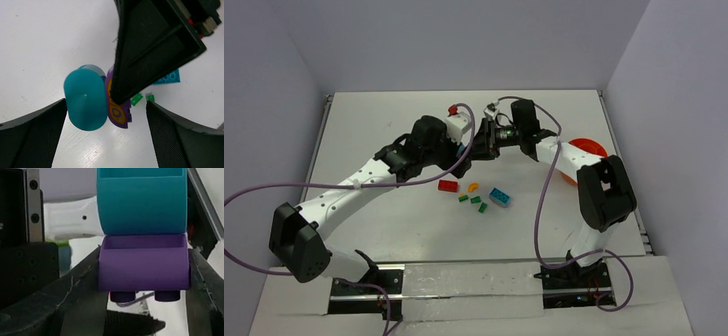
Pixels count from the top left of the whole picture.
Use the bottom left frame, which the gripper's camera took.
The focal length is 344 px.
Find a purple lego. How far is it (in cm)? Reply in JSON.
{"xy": [143, 262], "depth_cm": 11.8}
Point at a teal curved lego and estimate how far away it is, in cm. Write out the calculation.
Position in the image: (140, 195)
Edges: (97, 186), (186, 186)
Apparent size = 186 - 97 = 89 px
Physical size ~ 3.1 cm
Distance from the camera = focal length * physical size / apparent size = 344 * 3.1 / 89 = 12.0 cm
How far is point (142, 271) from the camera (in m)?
0.12
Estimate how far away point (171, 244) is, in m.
0.13
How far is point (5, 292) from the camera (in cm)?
18.1
